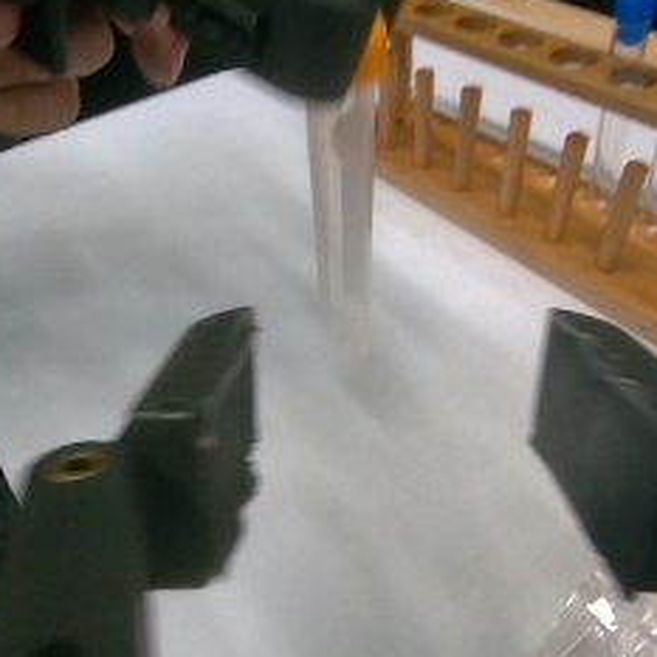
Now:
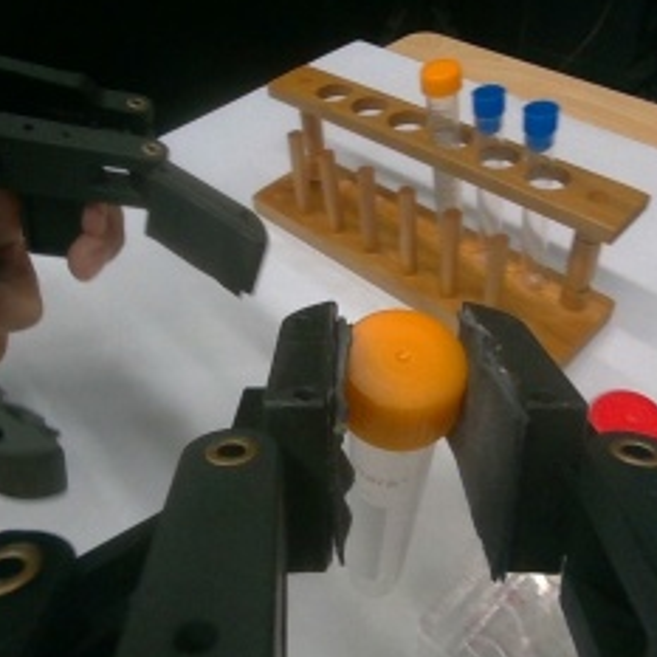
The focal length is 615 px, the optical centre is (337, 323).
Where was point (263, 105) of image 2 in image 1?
hidden
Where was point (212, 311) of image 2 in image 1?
[280, 245]
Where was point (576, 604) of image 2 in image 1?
on the gripper
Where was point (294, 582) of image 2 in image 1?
[374, 544]
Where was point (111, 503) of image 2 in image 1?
hidden
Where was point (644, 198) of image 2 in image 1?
out of view
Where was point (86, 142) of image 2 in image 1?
out of view
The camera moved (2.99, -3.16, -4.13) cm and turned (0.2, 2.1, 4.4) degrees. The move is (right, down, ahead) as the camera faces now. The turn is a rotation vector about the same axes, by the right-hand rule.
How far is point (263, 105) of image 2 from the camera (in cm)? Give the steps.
Same point in image 1: hidden, so can't triangulate
Estimated depth ≈ 55.7 cm
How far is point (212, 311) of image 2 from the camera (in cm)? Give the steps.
Same point in image 1: (280, 245)
Lens distortion: small
Without the rotation = (280, 245) rotated by (-0.2, -2.1, -4.4) degrees = (251, 252)
Disparity in y = 252 - 311 = -59 px
Pixels from centre = 252 - 323 = -71 px
Depth = (focal length * move down - pixels from centre * move ahead) / disparity = (615 * (-3.16) - (-71) * (-4.13)) / (-59) = (-1943.4 - 293.23) / (-59) = -2236.63 / (-59) = 37.9 cm
